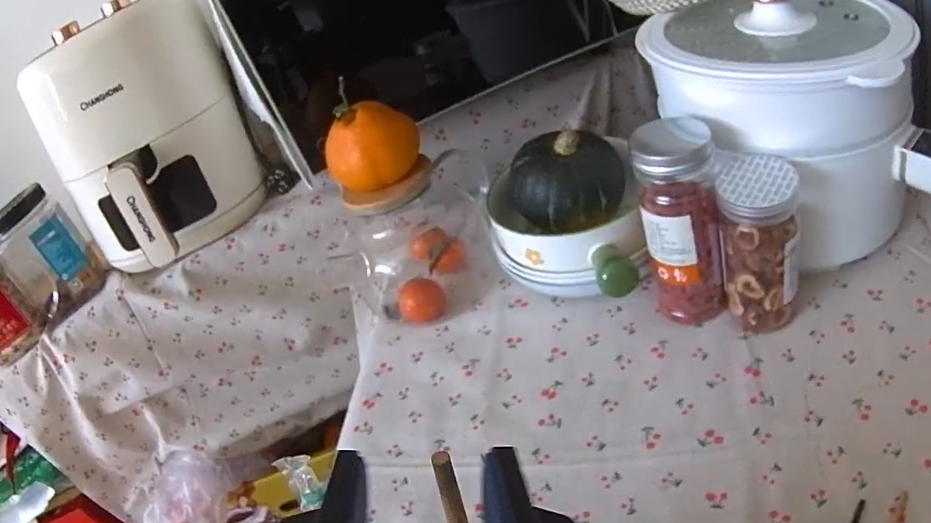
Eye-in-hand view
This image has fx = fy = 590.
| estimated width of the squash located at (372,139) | 7.7 centimetres |
